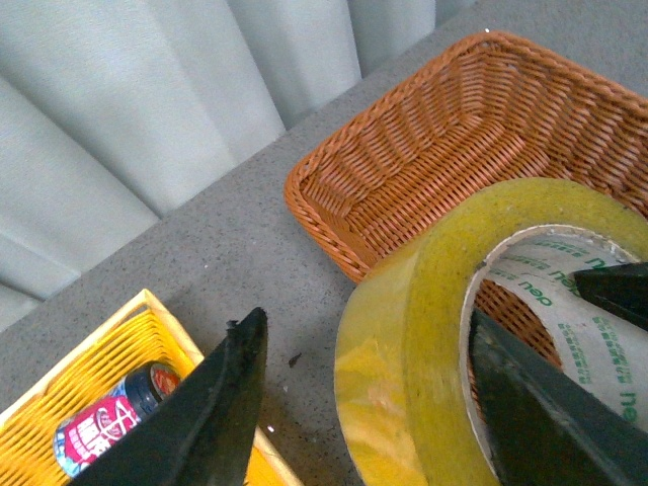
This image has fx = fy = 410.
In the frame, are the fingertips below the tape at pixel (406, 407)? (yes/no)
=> no
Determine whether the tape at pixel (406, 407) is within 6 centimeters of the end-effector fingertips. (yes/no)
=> yes
